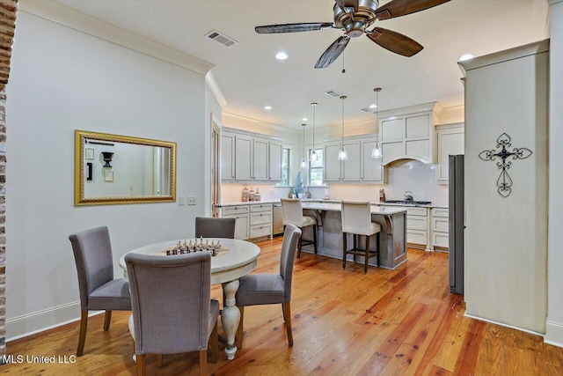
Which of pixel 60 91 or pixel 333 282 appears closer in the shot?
pixel 60 91

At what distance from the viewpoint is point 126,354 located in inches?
82.2

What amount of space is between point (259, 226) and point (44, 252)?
13.1 feet

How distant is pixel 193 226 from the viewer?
3.53m

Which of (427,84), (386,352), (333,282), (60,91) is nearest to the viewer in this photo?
(386,352)

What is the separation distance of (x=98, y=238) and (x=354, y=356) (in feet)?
7.29

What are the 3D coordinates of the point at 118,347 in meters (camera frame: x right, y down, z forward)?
(-1.28, 1.25, 2.18)

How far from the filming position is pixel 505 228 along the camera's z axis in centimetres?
247

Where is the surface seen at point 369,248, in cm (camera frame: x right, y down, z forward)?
(140, 96, 439)

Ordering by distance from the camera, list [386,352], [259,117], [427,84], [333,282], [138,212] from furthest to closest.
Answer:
[259,117]
[427,84]
[333,282]
[138,212]
[386,352]

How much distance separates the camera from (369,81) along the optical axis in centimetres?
416

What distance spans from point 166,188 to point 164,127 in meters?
0.71

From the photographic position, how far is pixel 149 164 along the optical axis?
10.2 feet

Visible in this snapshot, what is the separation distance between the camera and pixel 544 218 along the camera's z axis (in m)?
2.28

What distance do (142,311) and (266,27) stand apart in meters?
2.00

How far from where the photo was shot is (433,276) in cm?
380

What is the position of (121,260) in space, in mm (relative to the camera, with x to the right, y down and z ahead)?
(-1133, 512, 1974)

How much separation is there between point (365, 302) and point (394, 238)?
1.47m

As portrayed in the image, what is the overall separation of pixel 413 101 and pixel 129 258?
17.4 ft

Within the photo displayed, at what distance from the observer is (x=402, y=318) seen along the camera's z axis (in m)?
2.66

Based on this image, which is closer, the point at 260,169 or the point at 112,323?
the point at 112,323

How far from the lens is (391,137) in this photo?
5.86m
